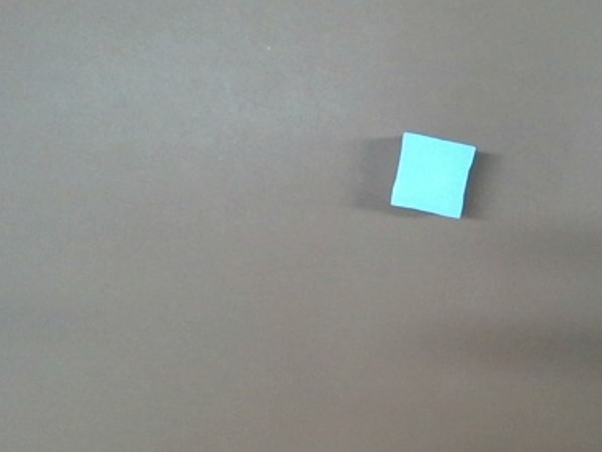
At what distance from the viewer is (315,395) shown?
0.605 m

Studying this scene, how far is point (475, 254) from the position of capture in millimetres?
562

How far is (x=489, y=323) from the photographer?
56.6 cm

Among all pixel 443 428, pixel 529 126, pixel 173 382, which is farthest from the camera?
pixel 173 382

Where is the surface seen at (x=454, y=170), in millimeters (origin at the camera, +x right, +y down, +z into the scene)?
(126, -46, 502)

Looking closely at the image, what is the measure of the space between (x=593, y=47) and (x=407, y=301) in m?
0.280

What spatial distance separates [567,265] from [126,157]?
1.389 ft

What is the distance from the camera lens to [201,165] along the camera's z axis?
60.0cm

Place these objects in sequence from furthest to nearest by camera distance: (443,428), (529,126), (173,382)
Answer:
(173,382), (443,428), (529,126)

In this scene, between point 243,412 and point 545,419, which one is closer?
point 545,419

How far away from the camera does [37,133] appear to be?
24.62 inches

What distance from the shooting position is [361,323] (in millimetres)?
589

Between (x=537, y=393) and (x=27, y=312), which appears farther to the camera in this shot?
(x=27, y=312)

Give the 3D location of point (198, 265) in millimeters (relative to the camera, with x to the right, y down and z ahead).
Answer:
(-96, 40, 612)

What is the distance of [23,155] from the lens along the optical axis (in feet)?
2.068

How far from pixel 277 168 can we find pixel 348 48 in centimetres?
12.4

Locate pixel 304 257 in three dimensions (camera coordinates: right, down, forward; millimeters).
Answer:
(4, 31, 592)

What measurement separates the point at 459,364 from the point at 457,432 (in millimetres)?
70

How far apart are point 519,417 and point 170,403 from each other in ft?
1.149

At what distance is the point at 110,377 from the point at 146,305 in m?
0.086

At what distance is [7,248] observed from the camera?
25.36 inches

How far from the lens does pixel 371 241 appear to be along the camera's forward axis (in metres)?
0.579

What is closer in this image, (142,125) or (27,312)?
(142,125)
